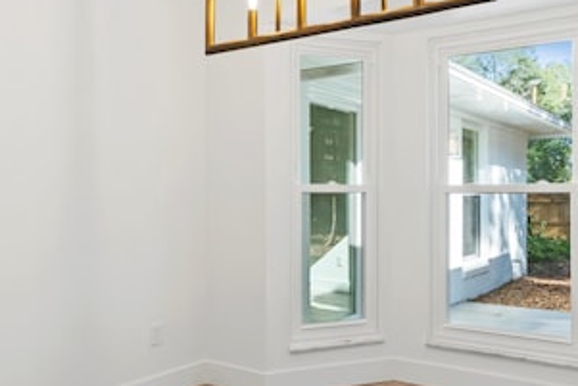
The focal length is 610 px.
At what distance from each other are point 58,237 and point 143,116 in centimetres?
84

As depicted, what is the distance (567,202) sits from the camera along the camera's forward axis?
10.8 ft

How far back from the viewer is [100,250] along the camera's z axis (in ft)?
11.0

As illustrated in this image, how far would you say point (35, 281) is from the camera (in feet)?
10.1

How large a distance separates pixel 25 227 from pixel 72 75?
0.80m

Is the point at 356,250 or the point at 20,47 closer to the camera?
the point at 20,47

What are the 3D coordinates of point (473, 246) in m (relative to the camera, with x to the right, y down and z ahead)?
(1.16, 0.34, 3.68)

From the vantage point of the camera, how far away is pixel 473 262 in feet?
12.1

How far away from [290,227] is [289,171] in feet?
1.11

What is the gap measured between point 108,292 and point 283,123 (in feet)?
4.50

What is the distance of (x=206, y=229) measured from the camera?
12.9 feet

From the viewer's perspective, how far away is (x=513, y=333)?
346 centimetres

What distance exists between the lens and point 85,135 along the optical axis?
3294 millimetres

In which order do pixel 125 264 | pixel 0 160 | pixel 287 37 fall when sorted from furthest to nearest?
pixel 125 264
pixel 0 160
pixel 287 37

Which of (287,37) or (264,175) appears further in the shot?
(264,175)

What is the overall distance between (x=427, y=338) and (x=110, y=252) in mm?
1946

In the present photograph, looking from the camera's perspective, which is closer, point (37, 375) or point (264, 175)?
point (37, 375)

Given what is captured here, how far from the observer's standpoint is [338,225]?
3869 mm

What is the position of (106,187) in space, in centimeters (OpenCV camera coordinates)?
(-97, -3, 338)

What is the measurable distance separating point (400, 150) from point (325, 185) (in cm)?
53

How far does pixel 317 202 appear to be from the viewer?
3.83 m

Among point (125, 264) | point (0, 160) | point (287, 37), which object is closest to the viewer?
point (287, 37)

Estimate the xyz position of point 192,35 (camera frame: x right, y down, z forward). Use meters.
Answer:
(-0.58, -0.98, 3.88)
